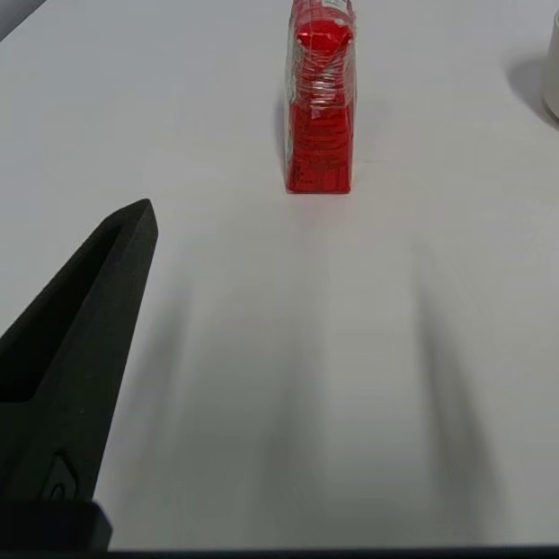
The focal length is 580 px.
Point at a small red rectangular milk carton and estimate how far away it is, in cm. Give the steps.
Pixel: (319, 52)
Opposite edges: (286, 92), (354, 93)
Apparent span = √((354 − 286)² + (93 − 92)²) = 68 px
Real span ≈ 3.2 cm
Distance from the camera = focal length × real span / apparent span = 580 × 3.2 / 68 = 27.3 cm
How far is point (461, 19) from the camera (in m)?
0.498
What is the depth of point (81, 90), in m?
0.380
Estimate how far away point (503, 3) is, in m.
0.532
